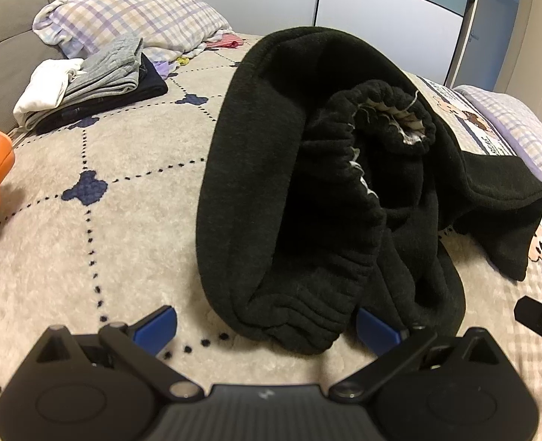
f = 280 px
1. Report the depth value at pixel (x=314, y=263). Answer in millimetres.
About 176 mm.
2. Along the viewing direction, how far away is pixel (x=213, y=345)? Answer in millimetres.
About 175 mm.
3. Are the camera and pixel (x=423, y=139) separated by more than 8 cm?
Yep.
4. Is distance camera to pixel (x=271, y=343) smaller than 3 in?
Nope.
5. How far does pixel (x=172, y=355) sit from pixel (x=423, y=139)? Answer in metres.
About 0.208 m.
